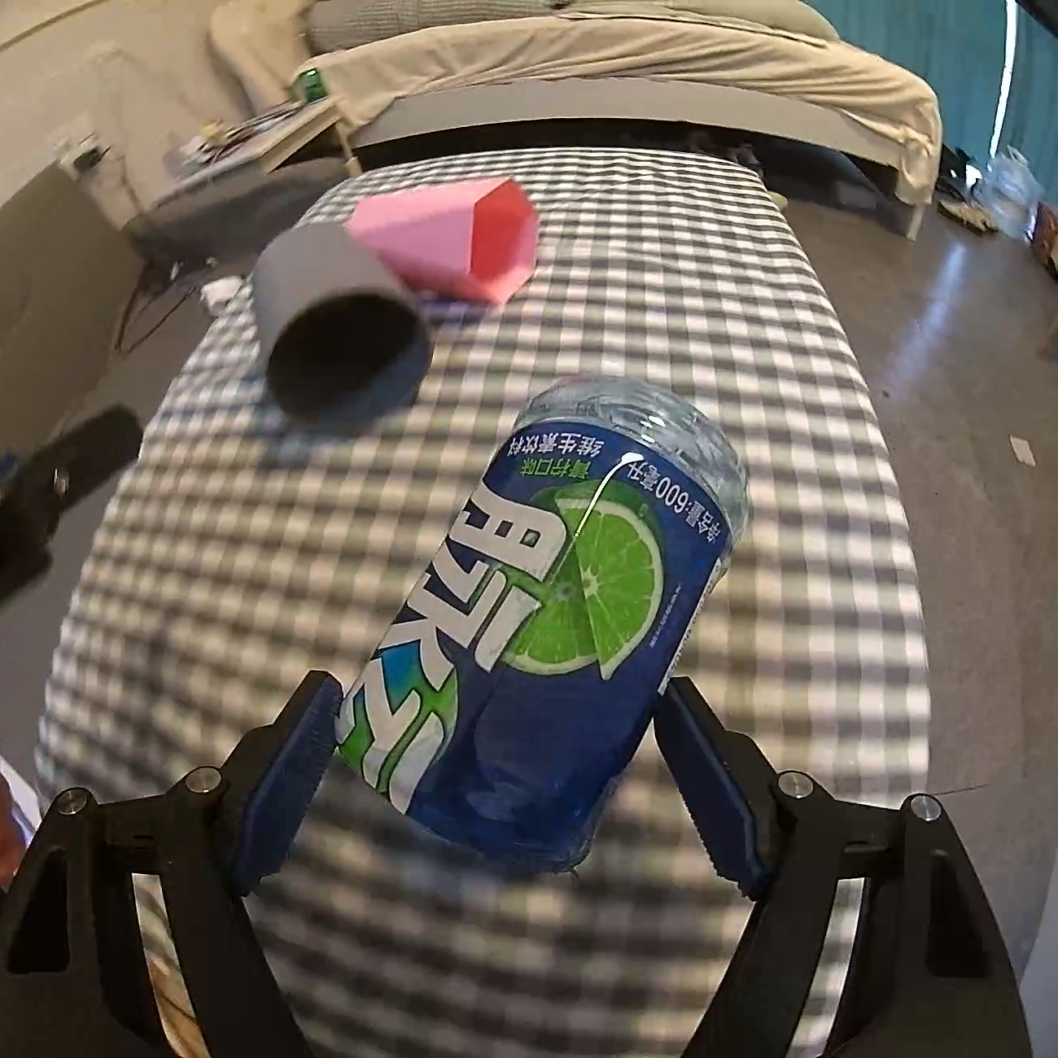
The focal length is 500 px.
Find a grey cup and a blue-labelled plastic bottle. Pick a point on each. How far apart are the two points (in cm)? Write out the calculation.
Grey cup: at (338, 326), depth ≈ 22.2 cm
Blue-labelled plastic bottle: at (550, 619), depth ≈ 9.2 cm
Difference across the image ≈ 15.1 cm
Depth difference = 22.2 − 9.2 = 13.0 cm
Distance = √(difference across the image² + depth difference²) = √(15.1² + 13.0²) = 19.9 cm
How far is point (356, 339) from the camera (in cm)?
22.2
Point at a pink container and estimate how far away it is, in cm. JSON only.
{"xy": [452, 237], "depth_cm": 19.9}
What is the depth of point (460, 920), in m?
0.120
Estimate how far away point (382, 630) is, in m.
0.169
